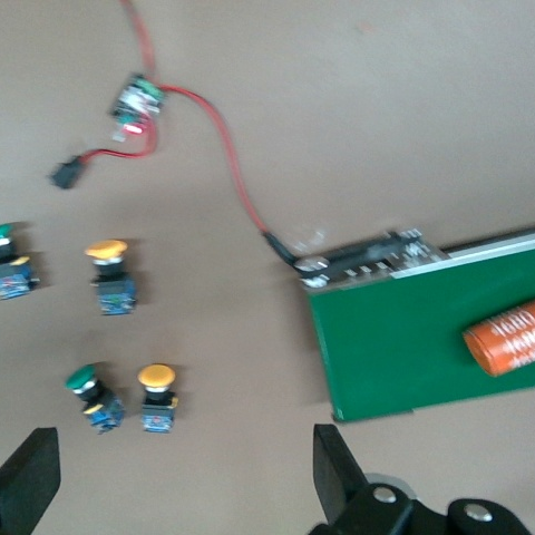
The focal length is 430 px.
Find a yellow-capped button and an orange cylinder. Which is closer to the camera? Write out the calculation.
Yellow-capped button: at (157, 376), depth ≈ 50.4 cm
Orange cylinder: at (531, 331), depth ≈ 38.4 cm
Compare the depths: 38.4 < 50.4
Answer: orange cylinder
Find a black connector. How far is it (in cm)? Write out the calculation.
Pixel: (68, 172)
Edge pixels: (56, 185), (81, 160)
Size in the image = √((81 - 56)² + (185 - 160)²) = 35 px
Actual size ≈ 3.7 cm
Distance from the camera = focal length × actual size / size in the image = 430 × 3.7 / 35 = 45.5 cm
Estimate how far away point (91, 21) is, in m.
0.410
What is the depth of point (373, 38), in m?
0.399
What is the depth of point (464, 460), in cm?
53.8
